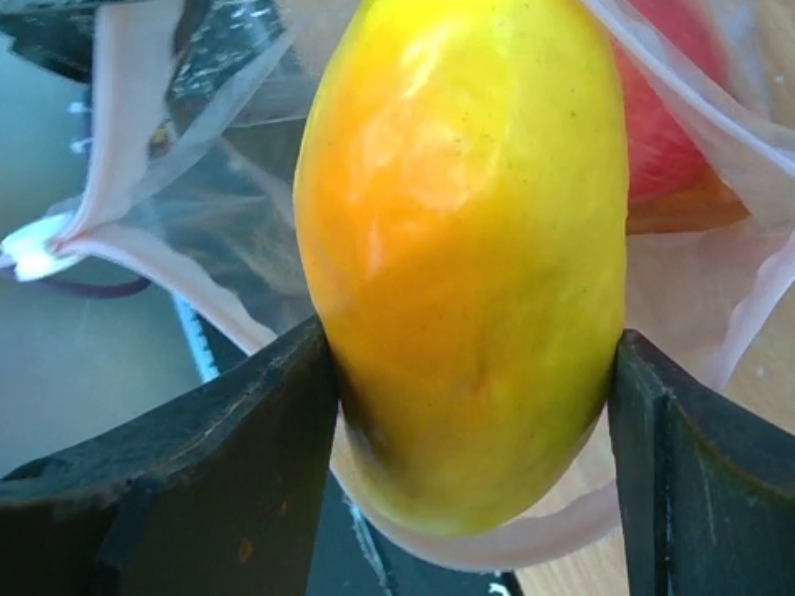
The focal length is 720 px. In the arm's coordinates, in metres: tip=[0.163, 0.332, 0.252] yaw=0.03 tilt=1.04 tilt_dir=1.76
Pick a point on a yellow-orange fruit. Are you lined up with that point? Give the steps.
Yellow-orange fruit: pixel (469, 190)
Spot straight below the gripper: (472, 338)
Error right in the picture ≈ 0.015 m
Error up in the picture ≈ 0.021 m
Picture right, in the arm's axes = (cos(yaw), sin(yaw)) = (cos(0.03), sin(0.03)) = (1.000, 0.030)
Picture up, in the arm's axes = (-sin(yaw), cos(yaw)) = (-0.030, 1.000)
Move = error right · picture right + error up · picture up = 0.015 · (1.000, 0.030) + 0.021 · (-0.030, 1.000) = (0.014, 0.021) m
New position = tip + move = (0.163, 0.332) + (0.014, 0.021) = (0.177, 0.353) m
Distance to move = √(0.014² + 0.021²) = 0.025 m
Lined up (within 0.02 m)? 0.025 ≥ 0.02, so no
